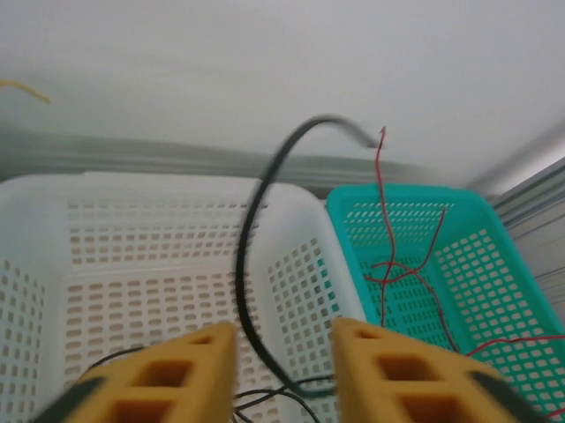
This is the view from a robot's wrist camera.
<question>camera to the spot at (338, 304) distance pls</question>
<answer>roughly 292 millimeters</answer>
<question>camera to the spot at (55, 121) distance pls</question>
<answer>roughly 313 millimeters</answer>
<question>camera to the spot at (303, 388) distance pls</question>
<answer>roughly 309 millimeters</answer>
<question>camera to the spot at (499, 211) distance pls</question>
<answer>roughly 638 millimeters</answer>
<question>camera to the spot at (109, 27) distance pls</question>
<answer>roughly 251 millimeters</answer>
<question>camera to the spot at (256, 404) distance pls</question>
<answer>roughly 307 millimeters</answer>
